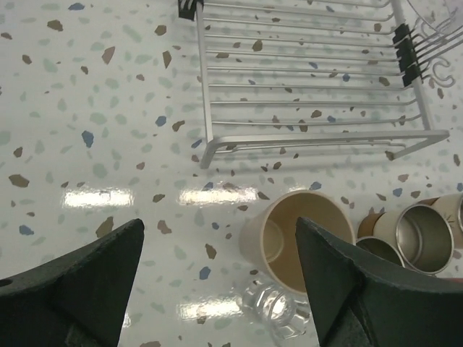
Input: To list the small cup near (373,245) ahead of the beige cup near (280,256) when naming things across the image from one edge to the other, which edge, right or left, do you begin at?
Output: right
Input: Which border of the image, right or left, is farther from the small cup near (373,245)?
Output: left
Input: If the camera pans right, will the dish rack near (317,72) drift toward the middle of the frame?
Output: yes
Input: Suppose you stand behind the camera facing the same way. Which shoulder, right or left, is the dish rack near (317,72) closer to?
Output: right
